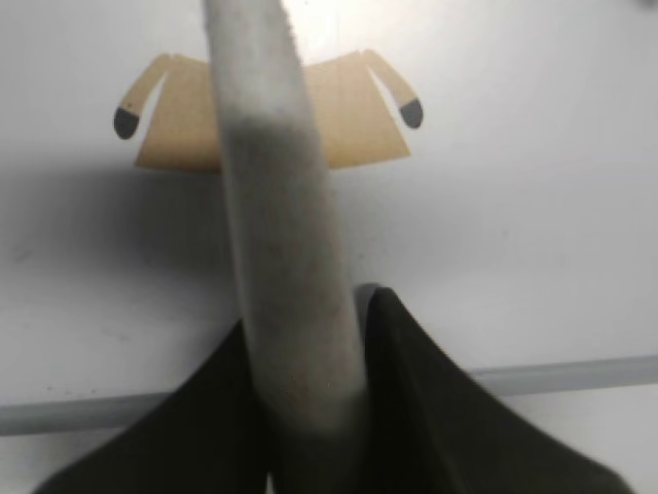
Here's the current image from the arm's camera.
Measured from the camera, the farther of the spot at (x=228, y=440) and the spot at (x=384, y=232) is the spot at (x=384, y=232).
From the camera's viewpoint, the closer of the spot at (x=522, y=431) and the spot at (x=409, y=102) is the spot at (x=522, y=431).
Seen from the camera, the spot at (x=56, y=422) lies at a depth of 0.133 metres.
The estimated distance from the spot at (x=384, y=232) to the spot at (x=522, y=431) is 0.062 metres.
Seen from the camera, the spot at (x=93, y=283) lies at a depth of 0.121 metres.
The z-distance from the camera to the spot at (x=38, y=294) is 0.121 metres.
